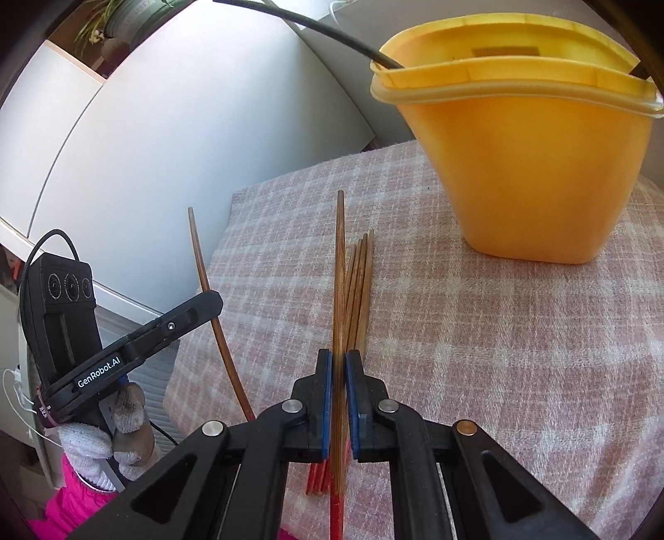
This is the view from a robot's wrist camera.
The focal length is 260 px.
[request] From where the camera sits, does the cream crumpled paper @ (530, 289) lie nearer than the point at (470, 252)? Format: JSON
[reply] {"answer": null}
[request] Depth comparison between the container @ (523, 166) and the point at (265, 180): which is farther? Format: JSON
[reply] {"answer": "point at (265, 180)"}
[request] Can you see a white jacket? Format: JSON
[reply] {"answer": false}
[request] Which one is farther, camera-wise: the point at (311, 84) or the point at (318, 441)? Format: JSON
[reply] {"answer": "point at (311, 84)"}
